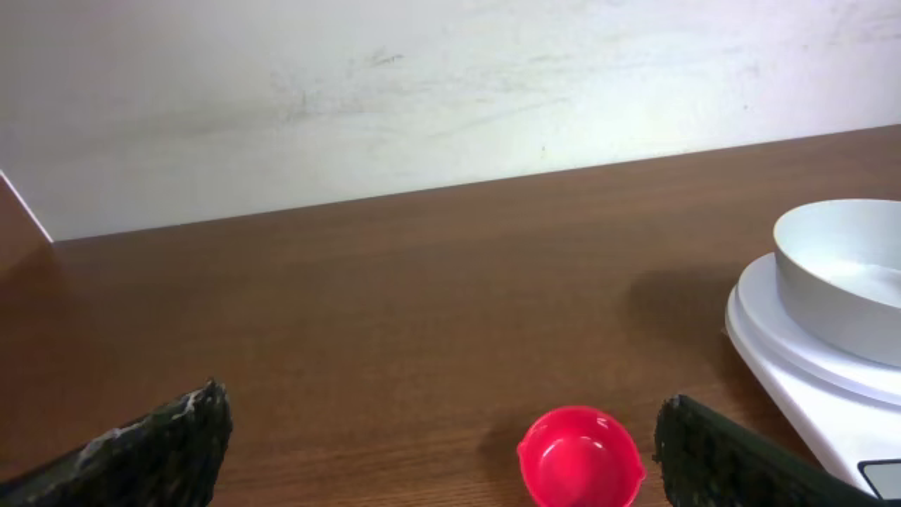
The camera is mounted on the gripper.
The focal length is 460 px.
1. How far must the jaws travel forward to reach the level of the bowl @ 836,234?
20 centimetres or so.
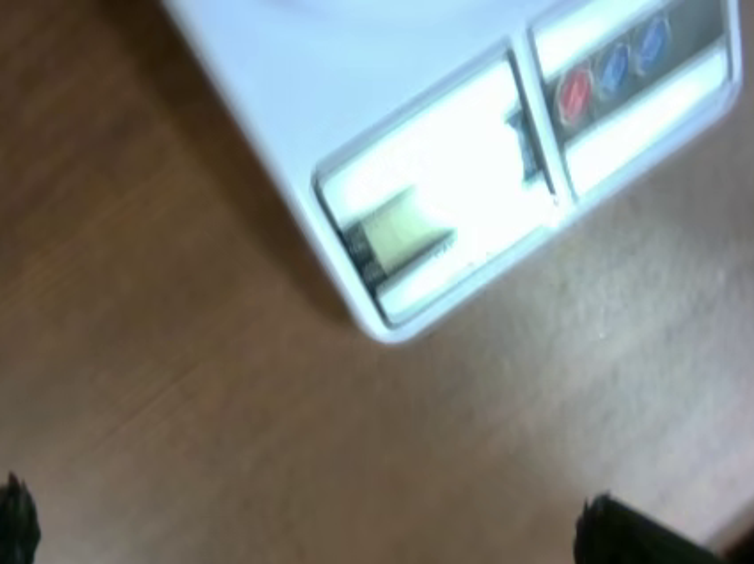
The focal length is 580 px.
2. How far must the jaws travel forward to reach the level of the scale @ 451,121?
10 centimetres or so.
